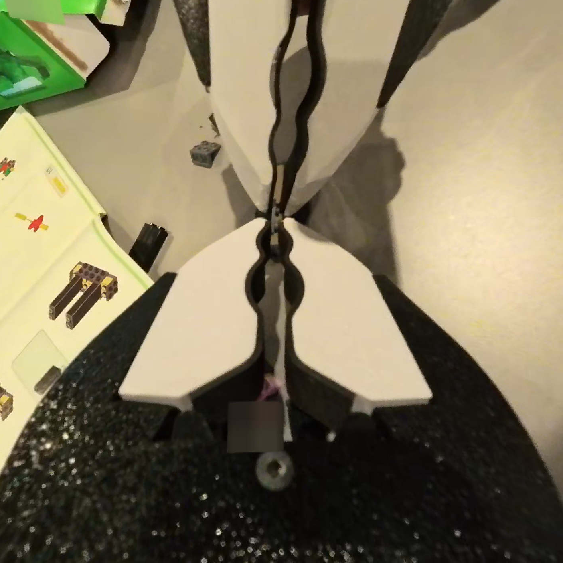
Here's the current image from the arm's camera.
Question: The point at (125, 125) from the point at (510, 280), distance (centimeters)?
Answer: approximately 28.9 centimeters

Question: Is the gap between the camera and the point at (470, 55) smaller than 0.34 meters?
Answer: yes

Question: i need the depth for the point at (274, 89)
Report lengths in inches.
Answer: approximately 4.2 inches

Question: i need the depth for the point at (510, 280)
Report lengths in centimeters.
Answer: approximately 14.7 centimeters

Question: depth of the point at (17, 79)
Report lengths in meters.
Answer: approximately 0.276 meters

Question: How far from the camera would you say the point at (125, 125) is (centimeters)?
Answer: approximately 25.5 centimeters

